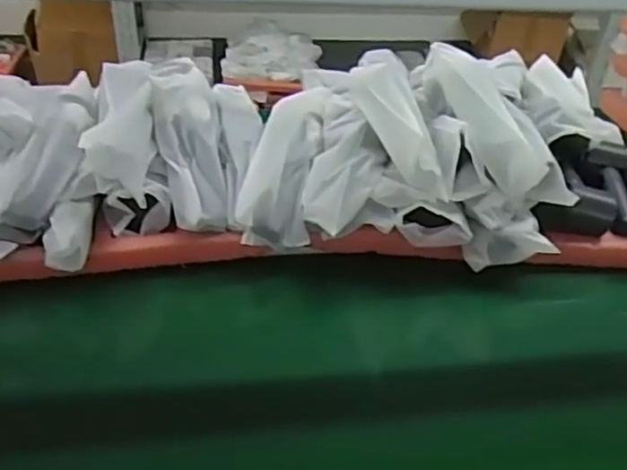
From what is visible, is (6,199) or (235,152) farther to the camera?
(235,152)

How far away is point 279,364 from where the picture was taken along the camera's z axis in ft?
2.677

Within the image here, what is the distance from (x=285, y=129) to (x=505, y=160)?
0.237 metres

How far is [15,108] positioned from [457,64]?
18.69 inches

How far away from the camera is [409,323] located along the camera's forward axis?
794 millimetres

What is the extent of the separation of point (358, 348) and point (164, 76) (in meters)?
0.399

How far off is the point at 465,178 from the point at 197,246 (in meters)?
0.295

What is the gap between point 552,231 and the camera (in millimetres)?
719

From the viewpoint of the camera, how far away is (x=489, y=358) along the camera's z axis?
774mm

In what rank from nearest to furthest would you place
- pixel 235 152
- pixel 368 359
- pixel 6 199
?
pixel 6 199
pixel 235 152
pixel 368 359

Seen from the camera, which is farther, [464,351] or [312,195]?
[464,351]

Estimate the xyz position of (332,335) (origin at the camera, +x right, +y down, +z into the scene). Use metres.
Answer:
(0.024, 0.125, 0.806)

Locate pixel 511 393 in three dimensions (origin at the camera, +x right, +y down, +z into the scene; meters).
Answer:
(0.234, 0.187, 0.760)

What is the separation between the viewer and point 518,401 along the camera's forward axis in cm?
75.6

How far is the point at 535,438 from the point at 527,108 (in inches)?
16.34

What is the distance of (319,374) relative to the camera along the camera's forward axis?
82.4 cm

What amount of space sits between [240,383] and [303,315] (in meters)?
0.123

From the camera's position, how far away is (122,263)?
659 millimetres

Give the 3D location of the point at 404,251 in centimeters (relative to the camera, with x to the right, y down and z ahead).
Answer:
(10.3, 1.9, 72.6)

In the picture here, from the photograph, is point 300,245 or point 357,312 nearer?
point 300,245

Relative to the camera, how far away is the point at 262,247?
0.696 m

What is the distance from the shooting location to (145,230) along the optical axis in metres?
0.692

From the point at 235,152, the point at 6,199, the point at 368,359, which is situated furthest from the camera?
the point at 368,359
